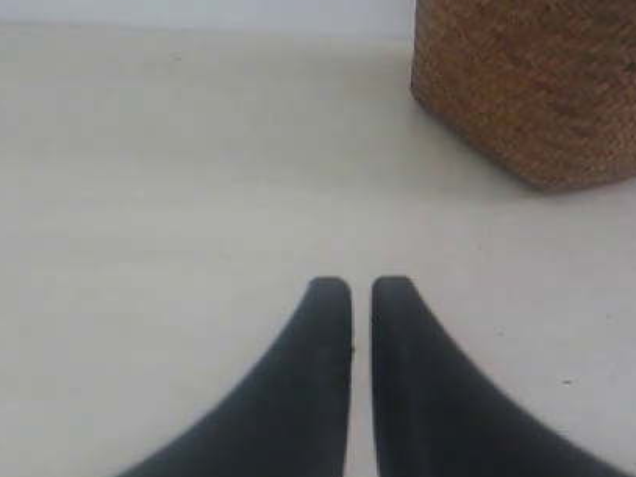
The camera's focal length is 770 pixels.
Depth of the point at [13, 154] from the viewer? 19.6 inches
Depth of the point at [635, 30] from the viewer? 16.2 inches
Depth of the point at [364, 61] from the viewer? 24.8 inches
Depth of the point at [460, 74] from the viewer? 19.4 inches
